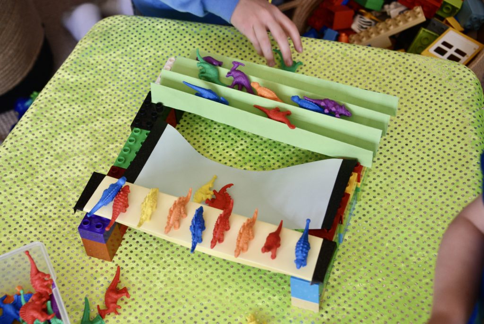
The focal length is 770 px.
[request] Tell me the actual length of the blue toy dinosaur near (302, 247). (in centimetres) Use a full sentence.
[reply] The estimated length of the blue toy dinosaur near (302, 247) is 5.1 cm.
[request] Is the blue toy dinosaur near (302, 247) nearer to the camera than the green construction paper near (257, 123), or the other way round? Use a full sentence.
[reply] Of the green construction paper near (257, 123) and the blue toy dinosaur near (302, 247), the one in front from the camera's view is the blue toy dinosaur.
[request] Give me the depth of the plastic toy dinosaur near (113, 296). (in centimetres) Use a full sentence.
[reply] Measured from the camera, the plastic toy dinosaur near (113, 296) is 81.2 cm away.
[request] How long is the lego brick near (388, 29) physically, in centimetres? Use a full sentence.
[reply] The maximum extent of the lego brick near (388, 29) is roughly 13.1 cm.
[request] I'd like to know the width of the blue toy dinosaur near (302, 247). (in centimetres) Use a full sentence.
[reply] Width-wise, the blue toy dinosaur near (302, 247) comes in at 1.5 cm.
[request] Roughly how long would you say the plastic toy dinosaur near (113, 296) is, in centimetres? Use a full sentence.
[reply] Lengthwise, the plastic toy dinosaur near (113, 296) comes in at around 5.7 cm.
